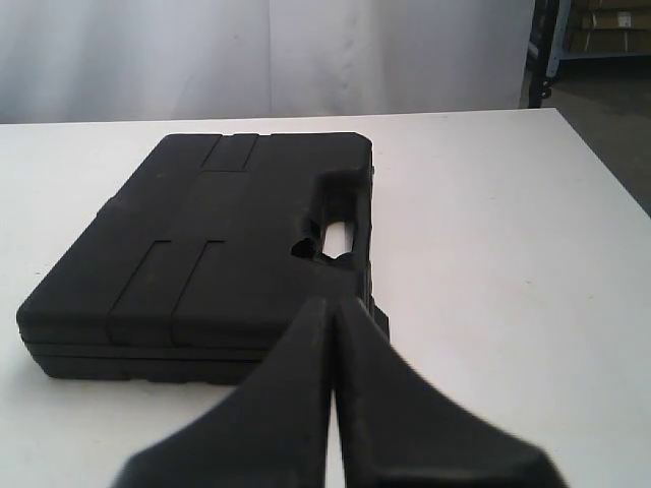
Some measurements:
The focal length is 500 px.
depth of the case at column 215, row 245
Report lengths in meters. Reply in plain English. -> Approximately 0.347m.
